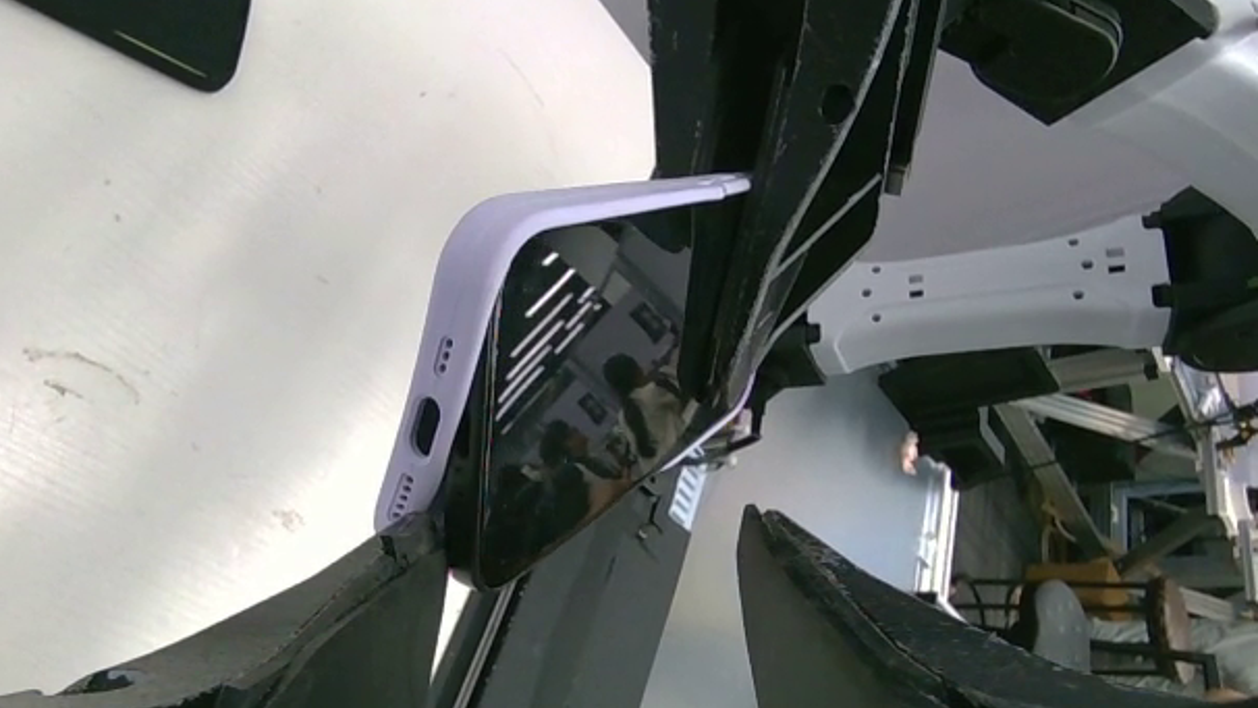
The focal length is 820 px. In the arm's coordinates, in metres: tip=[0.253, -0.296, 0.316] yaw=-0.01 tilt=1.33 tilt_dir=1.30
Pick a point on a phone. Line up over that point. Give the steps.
Phone: pixel (544, 405)
Spot straight below the gripper: (526, 542)
Offset right in the picture ≈ -0.006 m (measured in the arm's xy plane; from this camera angle, the point appears right of the landing spot)
Offset up in the picture ≈ 0.024 m
Picture right, in the arm's axes = (cos(yaw), sin(yaw)) = (cos(-0.01), sin(-0.01)) = (1.000, -0.010)
Picture up, in the arm's axes = (-sin(yaw), cos(yaw)) = (0.010, 1.000)
Move = offset right × picture right + offset up × picture up = -0.006 × (1.000, -0.010) + 0.024 × (0.010, 1.000) = (-0.006, 0.024) m
New position = tip + move = (0.253, -0.296) + (-0.006, 0.024) = (0.247, -0.272) m
Length of the move = √((-0.006)² + 0.024²) = 0.025 m
Lined up already (within 0.02 m)? 0.025 ≥ 0.02, so no
